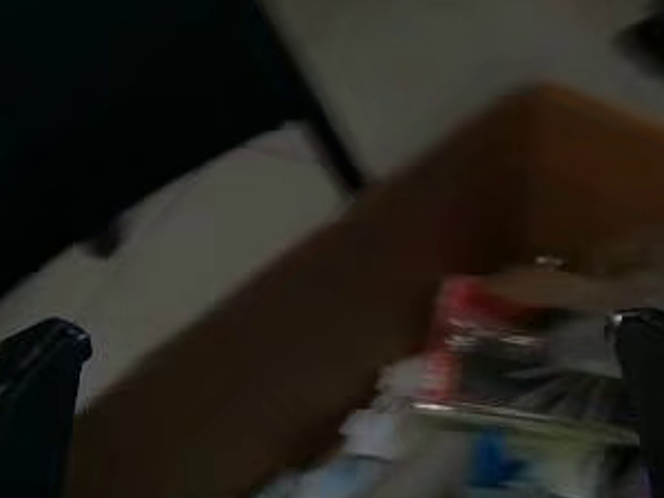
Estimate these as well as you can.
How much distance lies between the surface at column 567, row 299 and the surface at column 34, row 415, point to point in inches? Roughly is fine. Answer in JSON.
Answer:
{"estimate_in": 17}
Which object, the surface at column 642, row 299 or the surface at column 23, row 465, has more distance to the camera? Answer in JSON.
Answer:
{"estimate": "surface at column 642, row 299"}
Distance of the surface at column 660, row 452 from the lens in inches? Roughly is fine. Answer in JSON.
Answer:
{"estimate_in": 4}
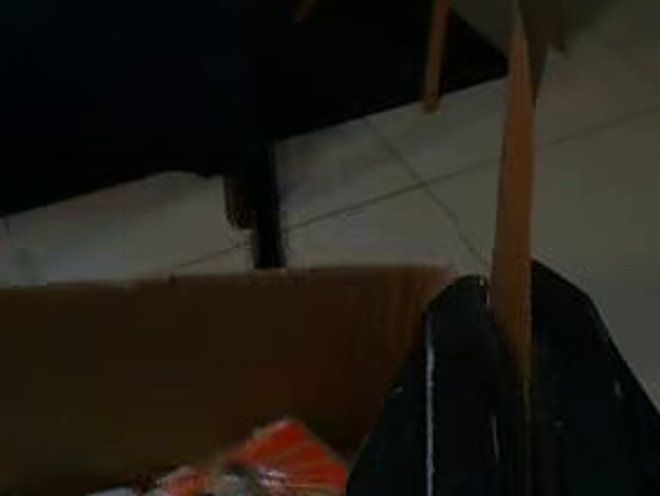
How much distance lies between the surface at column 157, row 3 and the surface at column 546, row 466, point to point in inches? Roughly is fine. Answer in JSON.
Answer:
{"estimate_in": 19}
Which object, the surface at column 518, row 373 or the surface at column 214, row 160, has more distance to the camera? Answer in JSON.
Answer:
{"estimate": "surface at column 214, row 160"}
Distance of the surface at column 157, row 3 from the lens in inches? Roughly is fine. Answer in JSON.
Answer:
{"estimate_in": 21}
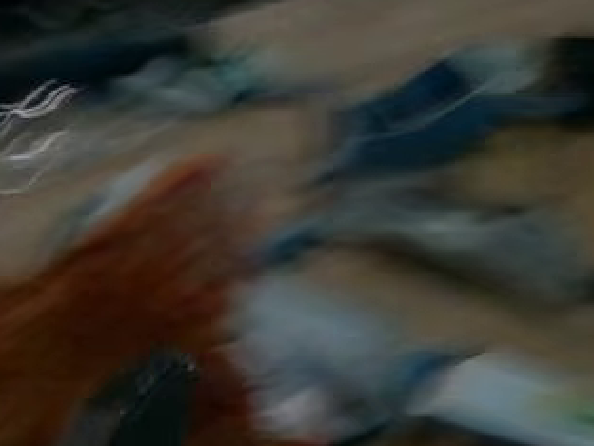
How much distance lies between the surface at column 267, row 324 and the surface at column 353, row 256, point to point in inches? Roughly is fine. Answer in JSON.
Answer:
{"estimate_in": 3}
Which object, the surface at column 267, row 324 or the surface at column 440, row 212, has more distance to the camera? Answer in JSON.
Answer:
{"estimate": "surface at column 440, row 212"}
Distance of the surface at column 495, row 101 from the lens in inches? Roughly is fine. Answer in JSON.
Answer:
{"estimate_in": 15}
